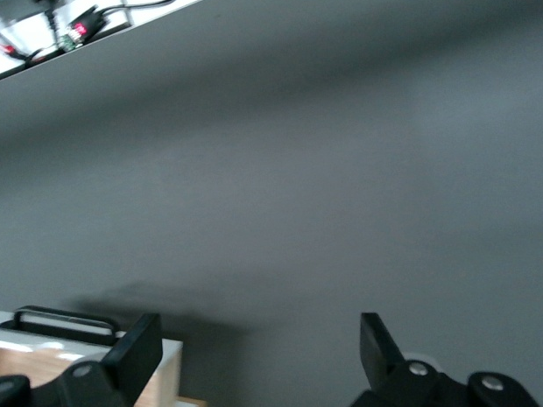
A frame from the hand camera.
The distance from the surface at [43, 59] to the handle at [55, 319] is 43 centimetres.
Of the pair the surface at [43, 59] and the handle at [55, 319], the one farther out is the surface at [43, 59].
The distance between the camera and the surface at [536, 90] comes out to 48 centimetres.
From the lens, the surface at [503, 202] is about 50 centimetres away.
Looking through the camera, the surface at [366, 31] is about 50 centimetres away.
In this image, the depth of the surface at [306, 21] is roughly 51 centimetres.
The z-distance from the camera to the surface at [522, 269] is 51 centimetres.
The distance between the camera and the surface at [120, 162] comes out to 59 centimetres.
